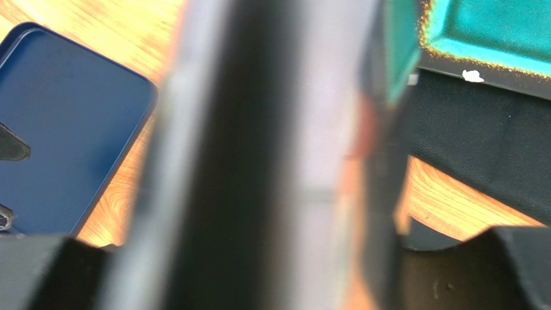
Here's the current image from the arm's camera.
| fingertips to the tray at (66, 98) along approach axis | 16.1 centimetres |
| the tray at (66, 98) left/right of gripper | left |
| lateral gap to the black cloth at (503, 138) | right by 17.3 centimetres |
